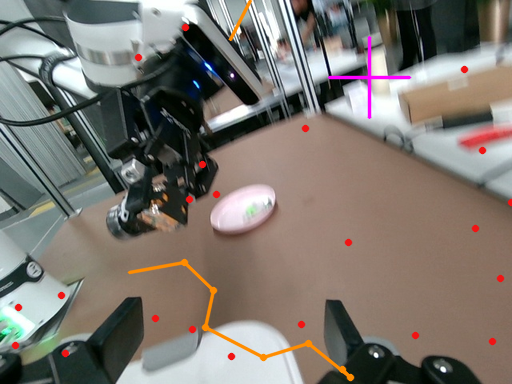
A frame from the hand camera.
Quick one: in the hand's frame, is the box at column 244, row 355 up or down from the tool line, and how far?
12.3cm down

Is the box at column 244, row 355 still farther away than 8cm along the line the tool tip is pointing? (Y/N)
Y

